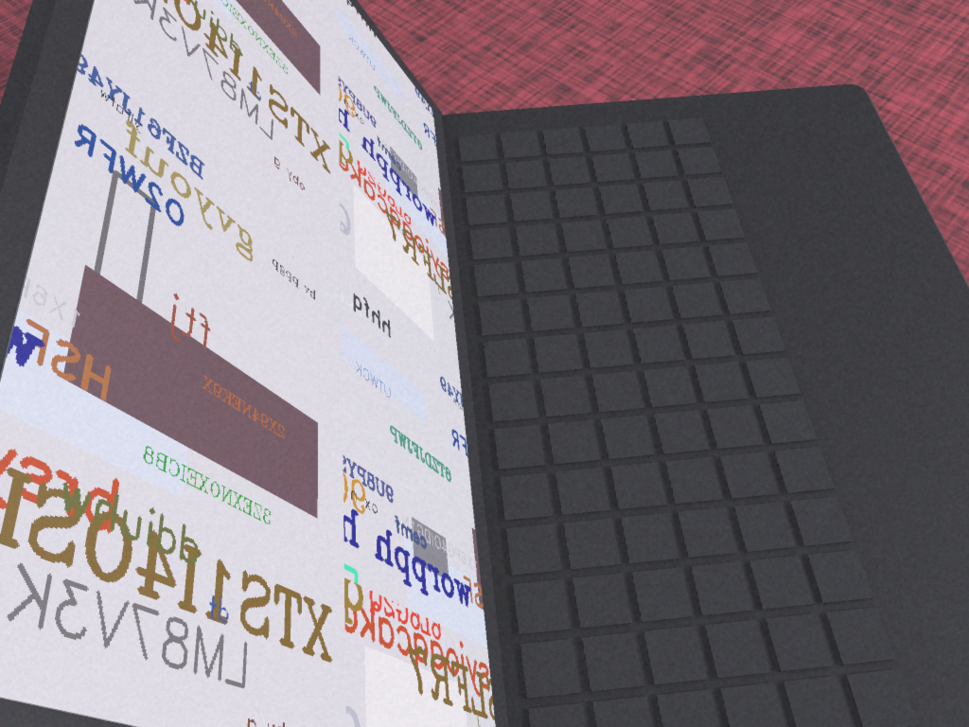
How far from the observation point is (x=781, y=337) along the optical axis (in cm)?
34.0

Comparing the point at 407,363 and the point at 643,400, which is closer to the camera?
the point at 407,363

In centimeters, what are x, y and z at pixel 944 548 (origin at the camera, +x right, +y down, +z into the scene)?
(14.8, 6.0, 29.1)

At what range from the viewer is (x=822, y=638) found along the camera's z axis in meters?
0.274

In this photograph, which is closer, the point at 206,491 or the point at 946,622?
the point at 206,491

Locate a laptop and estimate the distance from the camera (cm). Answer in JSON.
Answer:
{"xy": [462, 395], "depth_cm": 31.8}

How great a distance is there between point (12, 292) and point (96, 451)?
0.031 m

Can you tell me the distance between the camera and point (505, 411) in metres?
0.321

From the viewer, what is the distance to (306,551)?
0.202 metres

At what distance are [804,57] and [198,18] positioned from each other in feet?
1.060

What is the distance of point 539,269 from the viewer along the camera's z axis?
0.359m

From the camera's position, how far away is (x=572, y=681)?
26.8 centimetres

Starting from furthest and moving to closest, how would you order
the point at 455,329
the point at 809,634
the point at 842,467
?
1. the point at 455,329
2. the point at 842,467
3. the point at 809,634

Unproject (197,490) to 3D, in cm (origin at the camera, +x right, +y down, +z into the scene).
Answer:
(-5.6, 2.5, 17.7)

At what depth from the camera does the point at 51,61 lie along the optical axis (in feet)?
0.604

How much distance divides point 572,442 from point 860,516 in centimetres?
9.8

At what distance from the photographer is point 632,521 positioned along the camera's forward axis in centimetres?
29.7

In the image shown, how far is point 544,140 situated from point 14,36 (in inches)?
11.36
